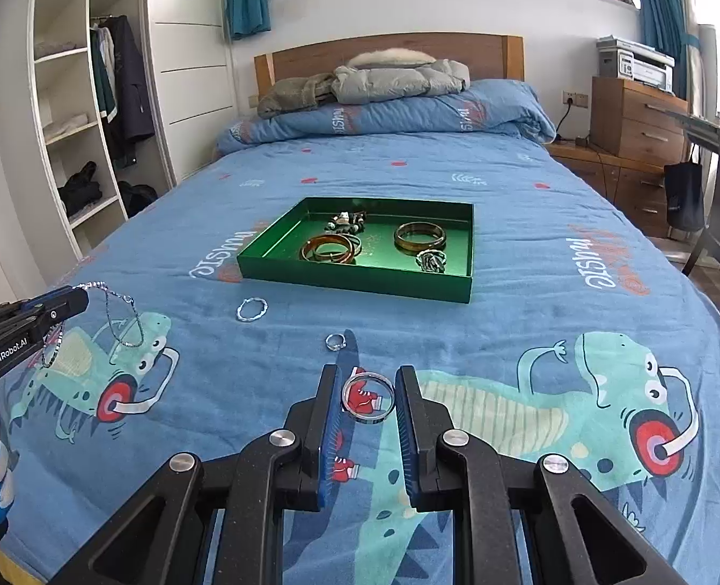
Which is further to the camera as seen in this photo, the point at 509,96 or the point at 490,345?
the point at 509,96

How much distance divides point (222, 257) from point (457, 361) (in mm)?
390

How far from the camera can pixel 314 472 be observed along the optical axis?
0.220ft

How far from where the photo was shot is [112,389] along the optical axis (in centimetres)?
30.2

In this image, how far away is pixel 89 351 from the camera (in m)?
0.357

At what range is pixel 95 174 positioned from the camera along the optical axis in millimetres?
1119

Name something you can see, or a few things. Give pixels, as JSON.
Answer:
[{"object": "plain silver ring", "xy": [367, 397]}]

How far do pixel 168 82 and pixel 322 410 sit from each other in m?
1.884

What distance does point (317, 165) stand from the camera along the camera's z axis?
94.0cm

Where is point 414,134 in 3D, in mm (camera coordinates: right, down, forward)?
(221, -648, 1236)

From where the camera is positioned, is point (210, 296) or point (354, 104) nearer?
point (210, 296)

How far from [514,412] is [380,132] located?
131.1cm

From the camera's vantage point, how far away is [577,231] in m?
0.469

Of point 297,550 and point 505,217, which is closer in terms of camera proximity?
point 297,550

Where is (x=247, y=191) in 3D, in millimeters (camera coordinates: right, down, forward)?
(-287, -254, 780)

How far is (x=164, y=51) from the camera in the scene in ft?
3.731

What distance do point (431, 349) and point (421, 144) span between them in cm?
97.7

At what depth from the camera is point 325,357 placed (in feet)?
1.018
